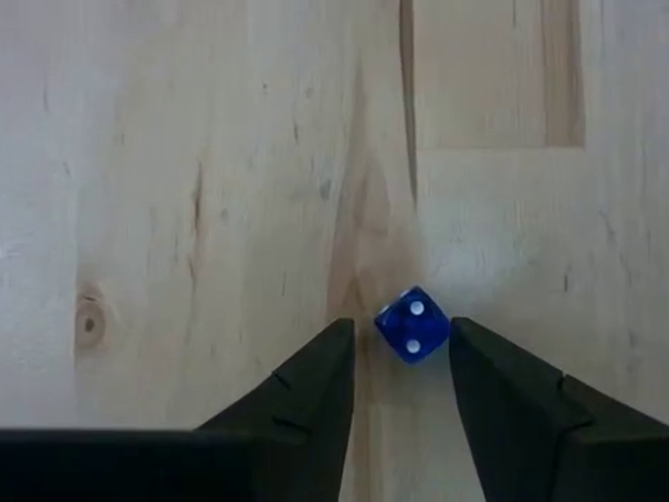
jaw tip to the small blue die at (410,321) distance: 0.004 m.
